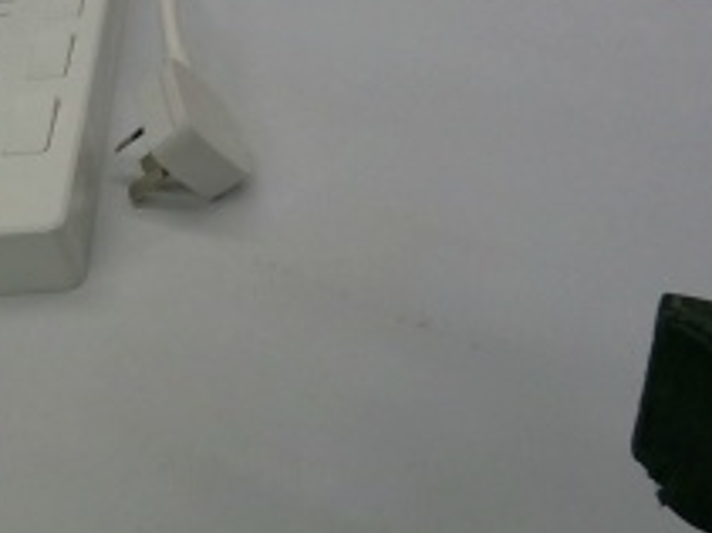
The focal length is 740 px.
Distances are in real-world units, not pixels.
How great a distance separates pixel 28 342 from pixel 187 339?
44mm

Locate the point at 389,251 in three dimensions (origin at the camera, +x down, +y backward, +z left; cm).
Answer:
(-0.4, -22.2, -0.9)

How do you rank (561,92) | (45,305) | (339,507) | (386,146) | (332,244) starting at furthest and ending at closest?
(561,92) → (386,146) → (332,244) → (45,305) → (339,507)

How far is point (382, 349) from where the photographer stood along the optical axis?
0.20 m

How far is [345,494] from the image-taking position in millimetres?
166

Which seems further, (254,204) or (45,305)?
(254,204)

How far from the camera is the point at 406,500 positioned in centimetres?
16.5

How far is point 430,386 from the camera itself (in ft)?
0.62

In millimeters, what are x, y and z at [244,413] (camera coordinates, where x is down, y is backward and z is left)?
(36, -179, 28)

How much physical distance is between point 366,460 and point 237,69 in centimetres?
18.2

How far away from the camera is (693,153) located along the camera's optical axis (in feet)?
0.86

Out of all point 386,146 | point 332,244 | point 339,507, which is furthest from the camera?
point 386,146

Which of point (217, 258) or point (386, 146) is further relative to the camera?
point (386, 146)

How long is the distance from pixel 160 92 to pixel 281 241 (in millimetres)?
59

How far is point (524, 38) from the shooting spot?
1.032 feet

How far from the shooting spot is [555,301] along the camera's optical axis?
8.30 inches

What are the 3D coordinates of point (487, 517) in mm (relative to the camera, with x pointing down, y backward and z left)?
(54, -164, -28)

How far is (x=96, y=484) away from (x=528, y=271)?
0.13 meters

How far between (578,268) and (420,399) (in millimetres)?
67

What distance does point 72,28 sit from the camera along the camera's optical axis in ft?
0.87

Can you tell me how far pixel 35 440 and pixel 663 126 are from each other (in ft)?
0.75

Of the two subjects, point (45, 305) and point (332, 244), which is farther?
point (332, 244)

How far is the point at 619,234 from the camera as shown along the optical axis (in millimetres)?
231
